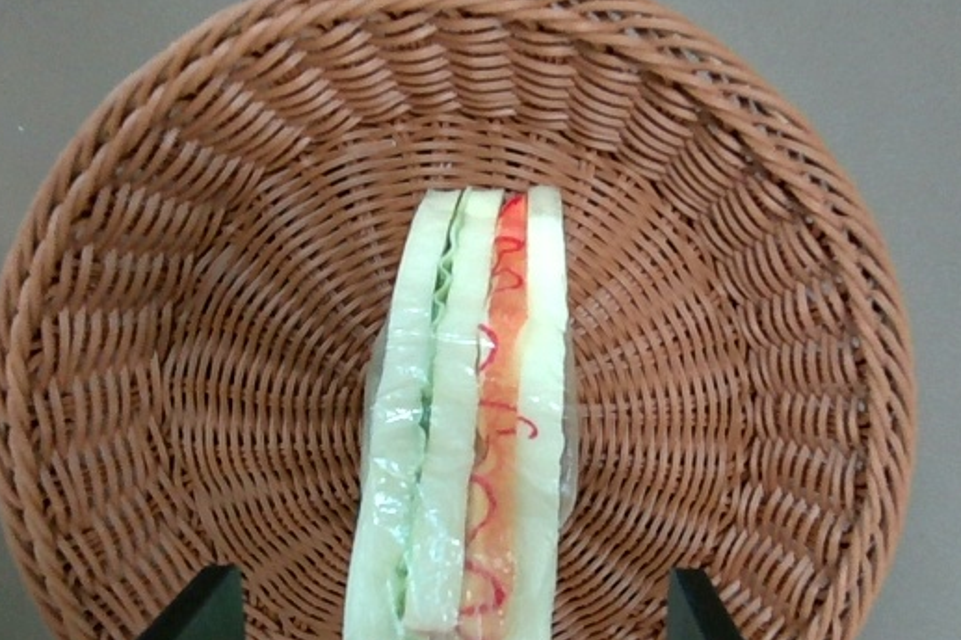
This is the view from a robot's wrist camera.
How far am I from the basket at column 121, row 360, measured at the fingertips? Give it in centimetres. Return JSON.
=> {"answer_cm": 15.9}
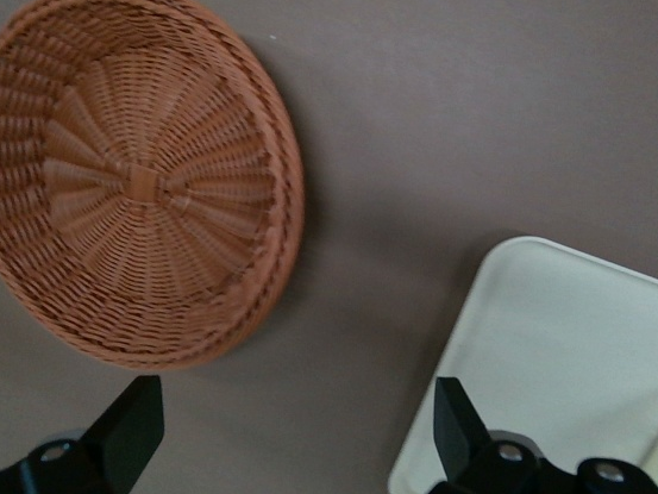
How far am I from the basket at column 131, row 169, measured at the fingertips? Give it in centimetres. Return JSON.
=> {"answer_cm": 29.4}
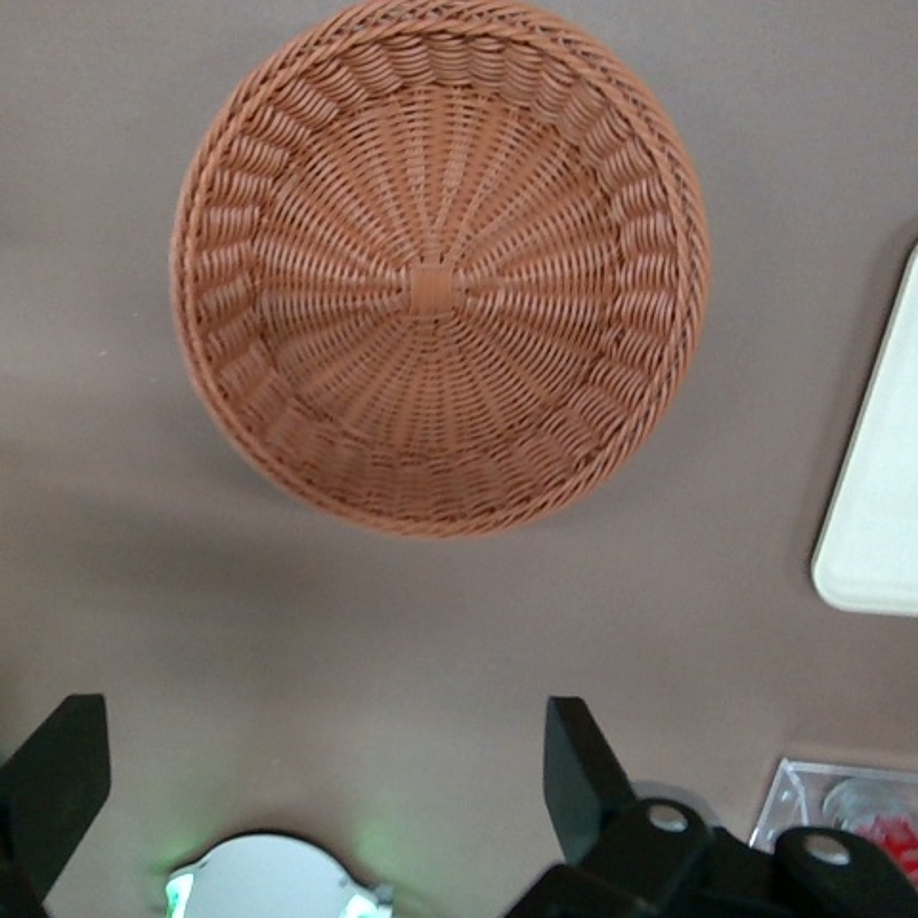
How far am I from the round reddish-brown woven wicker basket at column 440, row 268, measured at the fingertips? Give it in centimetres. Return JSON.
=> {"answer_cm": 32.8}
